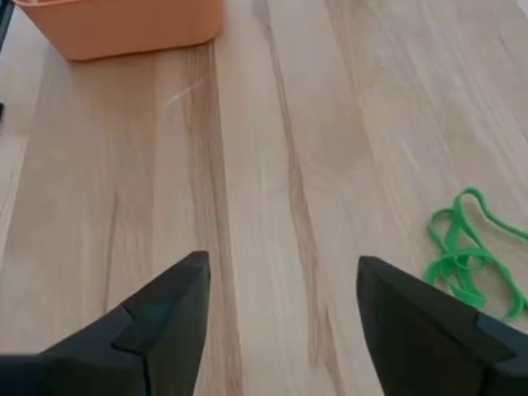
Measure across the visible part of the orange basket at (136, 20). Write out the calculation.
True span ≈ 13.8 cm
Edges: (22, 9), (222, 9)
Span in the image = 222 − 22 = 200 px
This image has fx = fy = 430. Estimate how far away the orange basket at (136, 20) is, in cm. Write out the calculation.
Distance from the camera = focal length × true span / span in the image = 430 × 13.8 / 200 = 29.7 cm
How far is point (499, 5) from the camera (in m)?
0.320
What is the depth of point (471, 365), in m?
0.062
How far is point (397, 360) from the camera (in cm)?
8.3
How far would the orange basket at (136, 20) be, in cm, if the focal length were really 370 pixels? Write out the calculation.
Distance from the camera = focal length × true span / span in the image = 370 × 13.8 / 200 = 25.5 cm
